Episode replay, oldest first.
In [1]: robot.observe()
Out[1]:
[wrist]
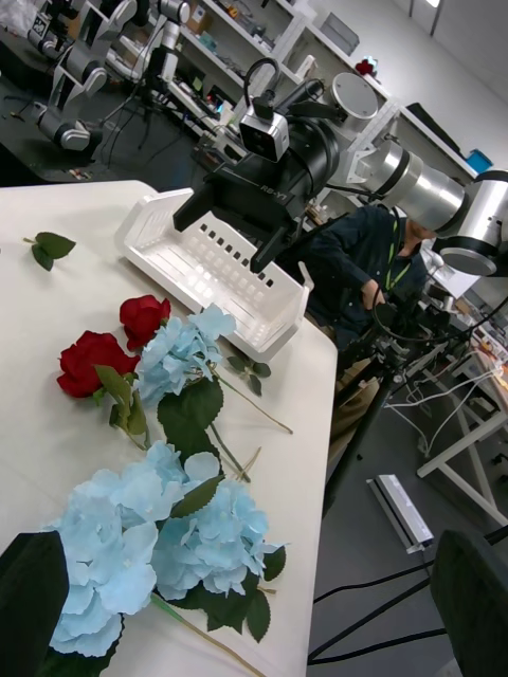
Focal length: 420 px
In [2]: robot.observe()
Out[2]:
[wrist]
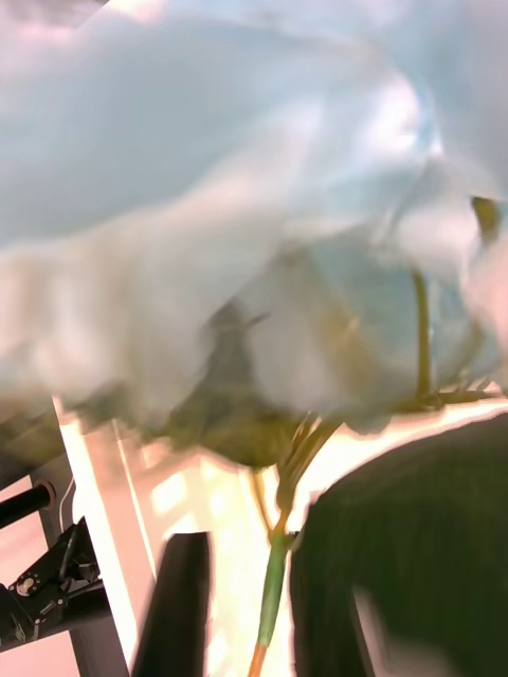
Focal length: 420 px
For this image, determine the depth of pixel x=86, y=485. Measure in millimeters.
197
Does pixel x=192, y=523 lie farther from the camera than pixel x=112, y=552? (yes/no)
Yes.
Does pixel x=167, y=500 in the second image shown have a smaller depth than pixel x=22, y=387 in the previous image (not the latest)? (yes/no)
Yes.
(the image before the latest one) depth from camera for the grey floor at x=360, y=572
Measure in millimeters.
1750
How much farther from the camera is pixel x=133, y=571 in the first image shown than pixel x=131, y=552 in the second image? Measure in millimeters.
78
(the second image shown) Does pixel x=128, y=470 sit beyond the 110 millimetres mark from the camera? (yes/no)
Yes.
